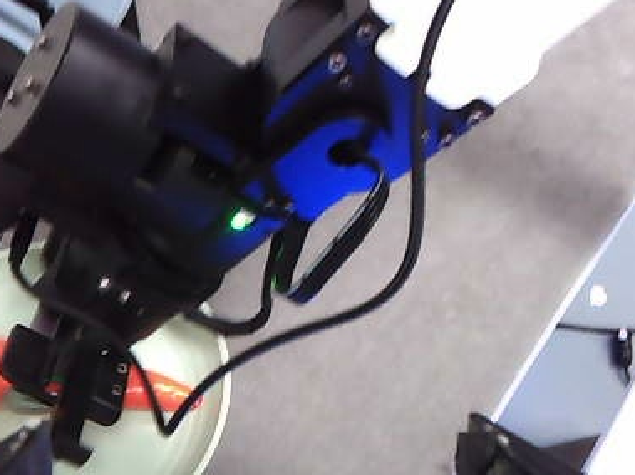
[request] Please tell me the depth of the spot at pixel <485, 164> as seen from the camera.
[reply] 558 millimetres
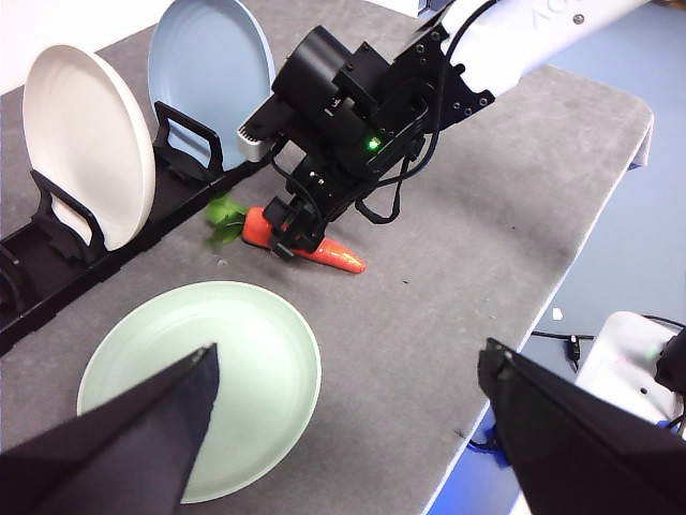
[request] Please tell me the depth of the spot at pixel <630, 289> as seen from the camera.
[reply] 1378 millimetres
